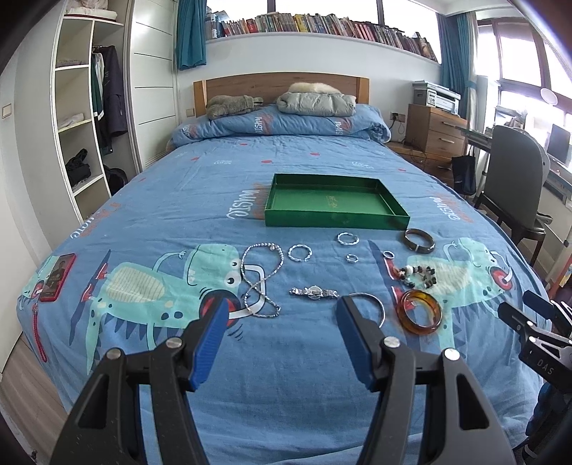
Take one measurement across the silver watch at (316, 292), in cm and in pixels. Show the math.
Actual size ≈ 6.6 cm
Edges: (290, 292), (336, 292)
Size in pixels = 336 - 290 = 46 px
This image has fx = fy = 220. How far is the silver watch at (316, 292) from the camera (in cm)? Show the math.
Distance = focal length × actual size / size in pixels = 220 × 6.6 / 46 = 31.6 cm
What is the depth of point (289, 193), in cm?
55.0
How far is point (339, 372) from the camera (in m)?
0.213
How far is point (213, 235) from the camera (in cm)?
41.6
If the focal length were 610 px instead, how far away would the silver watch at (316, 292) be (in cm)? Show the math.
Distance = focal length × actual size / size in pixels = 610 × 6.6 / 46 = 87.5 cm
